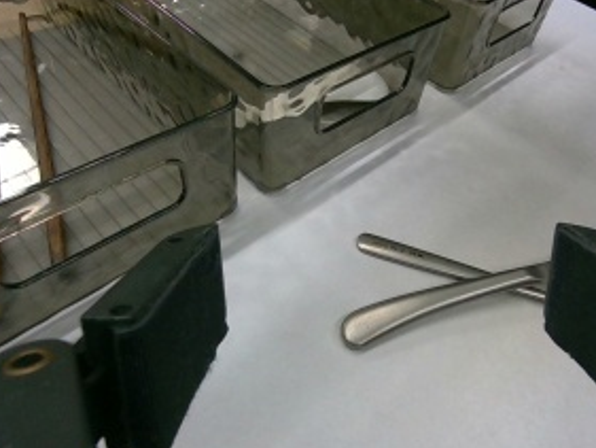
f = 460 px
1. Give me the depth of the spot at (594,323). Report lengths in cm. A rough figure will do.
Its depth is about 8 centimetres.
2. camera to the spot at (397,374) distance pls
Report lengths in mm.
Roughly 216 millimetres.
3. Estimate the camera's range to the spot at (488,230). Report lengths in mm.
I'd estimate 275 millimetres.
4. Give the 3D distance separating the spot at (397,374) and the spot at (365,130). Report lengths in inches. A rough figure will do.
About 6 inches, straight-line.
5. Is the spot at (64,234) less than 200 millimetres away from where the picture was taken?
No.
